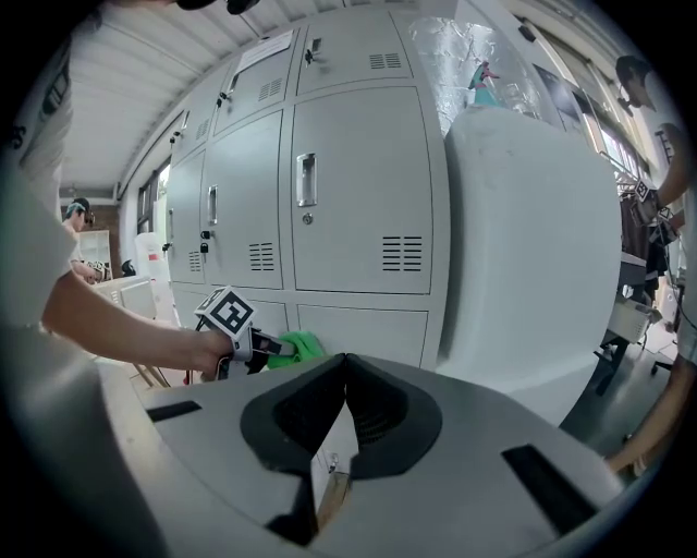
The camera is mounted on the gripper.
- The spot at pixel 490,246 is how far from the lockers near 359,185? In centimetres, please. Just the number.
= 23.7
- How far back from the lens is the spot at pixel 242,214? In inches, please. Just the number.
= 13.2
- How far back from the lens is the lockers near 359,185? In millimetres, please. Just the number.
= 272
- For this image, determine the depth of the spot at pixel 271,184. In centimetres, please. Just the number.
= 30.6
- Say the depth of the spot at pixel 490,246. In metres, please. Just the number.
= 0.200
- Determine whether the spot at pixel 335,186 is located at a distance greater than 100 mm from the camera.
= Yes
